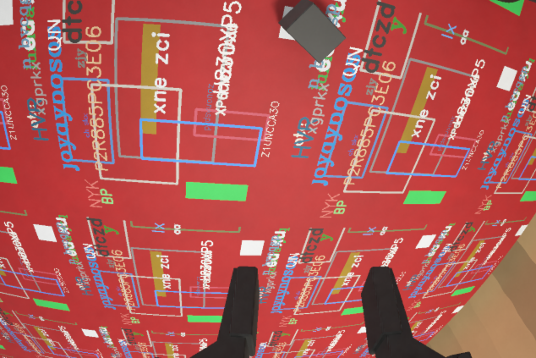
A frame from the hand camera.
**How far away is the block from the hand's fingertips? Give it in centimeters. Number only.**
15.2

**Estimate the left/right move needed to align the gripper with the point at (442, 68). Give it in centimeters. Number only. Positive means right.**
+12.5

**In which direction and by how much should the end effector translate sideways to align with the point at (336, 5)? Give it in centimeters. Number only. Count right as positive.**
+2.5

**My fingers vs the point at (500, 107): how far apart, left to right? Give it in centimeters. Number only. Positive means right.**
+21.5

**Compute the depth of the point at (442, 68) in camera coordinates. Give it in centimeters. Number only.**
25.6

